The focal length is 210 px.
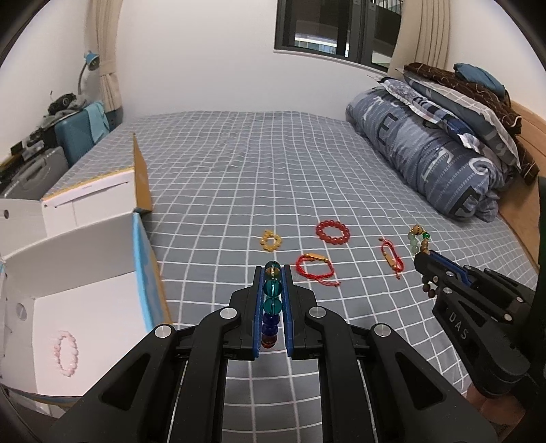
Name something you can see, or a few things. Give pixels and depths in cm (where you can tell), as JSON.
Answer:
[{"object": "multicoloured glass bracelet", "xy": [272, 307]}, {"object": "open white box", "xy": [85, 266]}, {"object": "small amber bracelet", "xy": [270, 241]}, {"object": "blue lamp", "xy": [90, 61]}, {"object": "gold bar", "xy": [317, 257], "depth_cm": 36.5}, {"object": "pink bead bracelet", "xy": [67, 353]}]

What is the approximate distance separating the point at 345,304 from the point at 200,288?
0.227 meters

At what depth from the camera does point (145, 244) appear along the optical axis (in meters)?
0.255

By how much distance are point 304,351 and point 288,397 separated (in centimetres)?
20.4

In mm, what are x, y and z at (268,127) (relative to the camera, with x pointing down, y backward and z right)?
(-459, -933, -14)

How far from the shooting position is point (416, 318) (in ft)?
0.885

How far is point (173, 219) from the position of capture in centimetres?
42.3

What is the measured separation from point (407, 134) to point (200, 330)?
2.834ft

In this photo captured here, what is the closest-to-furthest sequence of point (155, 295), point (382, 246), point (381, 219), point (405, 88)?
point (155, 295), point (382, 246), point (381, 219), point (405, 88)

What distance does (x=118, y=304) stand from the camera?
0.251 meters

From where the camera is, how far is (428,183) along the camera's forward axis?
1.799 feet

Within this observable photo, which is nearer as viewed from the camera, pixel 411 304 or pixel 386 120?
pixel 411 304

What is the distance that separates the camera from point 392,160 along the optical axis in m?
0.745

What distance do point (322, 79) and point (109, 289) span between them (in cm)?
127.4

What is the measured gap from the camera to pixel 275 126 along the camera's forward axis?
3.101ft

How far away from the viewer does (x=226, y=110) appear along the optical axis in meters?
1.048

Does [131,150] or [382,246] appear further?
[131,150]

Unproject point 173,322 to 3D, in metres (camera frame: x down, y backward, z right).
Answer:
(0.142, -0.254, -0.141)
